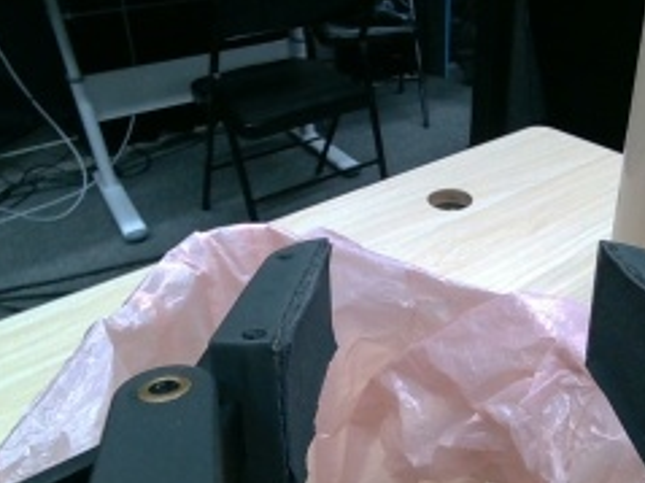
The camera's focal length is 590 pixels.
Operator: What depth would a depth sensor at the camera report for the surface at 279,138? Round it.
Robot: 8 ft
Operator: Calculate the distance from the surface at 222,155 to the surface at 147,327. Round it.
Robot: 7 ft
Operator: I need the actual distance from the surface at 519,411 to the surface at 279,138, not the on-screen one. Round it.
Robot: 7 ft
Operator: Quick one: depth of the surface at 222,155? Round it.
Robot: 7 ft
